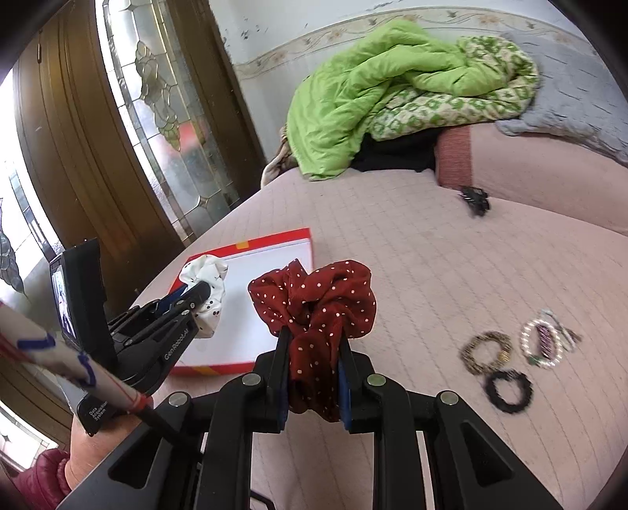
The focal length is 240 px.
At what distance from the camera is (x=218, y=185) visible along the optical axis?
1004mm

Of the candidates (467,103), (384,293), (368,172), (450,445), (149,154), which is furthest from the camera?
(149,154)

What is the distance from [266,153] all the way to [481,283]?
115.4 cm

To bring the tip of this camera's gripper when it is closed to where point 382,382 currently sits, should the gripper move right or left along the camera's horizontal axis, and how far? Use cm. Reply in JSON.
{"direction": "right", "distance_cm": 2.4}

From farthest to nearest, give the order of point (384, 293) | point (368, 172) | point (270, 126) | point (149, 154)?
point (270, 126), point (149, 154), point (368, 172), point (384, 293)

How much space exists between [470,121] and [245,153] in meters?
0.99

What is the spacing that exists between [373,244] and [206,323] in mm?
300

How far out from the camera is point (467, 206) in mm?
431

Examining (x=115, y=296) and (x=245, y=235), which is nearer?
(x=245, y=235)

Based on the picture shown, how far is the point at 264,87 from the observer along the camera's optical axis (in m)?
0.93

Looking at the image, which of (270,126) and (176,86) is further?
(270,126)

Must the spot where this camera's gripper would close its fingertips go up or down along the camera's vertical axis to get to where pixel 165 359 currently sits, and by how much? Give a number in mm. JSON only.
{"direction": "down", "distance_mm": 24}

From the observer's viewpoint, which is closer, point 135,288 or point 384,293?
point 384,293

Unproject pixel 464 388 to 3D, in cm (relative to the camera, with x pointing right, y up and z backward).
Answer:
(16.0, -12.1, -18.9)

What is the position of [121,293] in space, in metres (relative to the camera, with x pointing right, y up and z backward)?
(-0.731, -0.087, -0.727)

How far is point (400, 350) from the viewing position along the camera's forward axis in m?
0.25

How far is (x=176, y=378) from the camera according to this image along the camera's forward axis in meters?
0.28

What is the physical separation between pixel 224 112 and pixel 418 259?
107.2 cm

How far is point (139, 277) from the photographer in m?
0.78

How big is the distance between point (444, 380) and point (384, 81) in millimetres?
748

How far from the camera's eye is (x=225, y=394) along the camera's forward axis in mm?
69

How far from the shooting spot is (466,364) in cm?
20.8

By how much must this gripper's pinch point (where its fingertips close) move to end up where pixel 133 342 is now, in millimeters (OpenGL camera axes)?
(-131, -16, -7)

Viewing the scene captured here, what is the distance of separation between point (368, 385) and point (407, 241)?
36.1 cm

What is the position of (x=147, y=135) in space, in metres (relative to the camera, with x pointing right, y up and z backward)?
(-0.630, 0.527, -0.669)

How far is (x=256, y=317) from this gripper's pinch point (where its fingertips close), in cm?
21.5

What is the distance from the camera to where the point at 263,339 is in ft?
0.98
